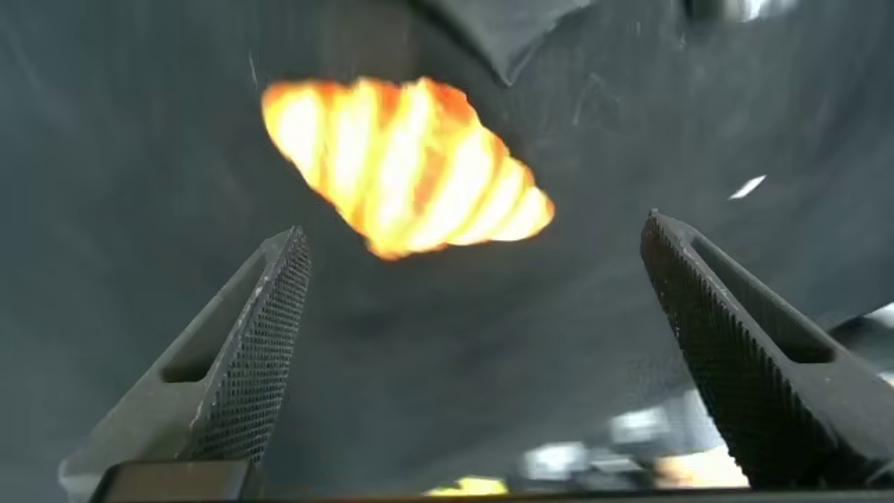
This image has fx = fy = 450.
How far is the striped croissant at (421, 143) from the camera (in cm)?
20.5
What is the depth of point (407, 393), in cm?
29.3
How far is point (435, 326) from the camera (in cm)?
28.1
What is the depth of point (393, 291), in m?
0.26
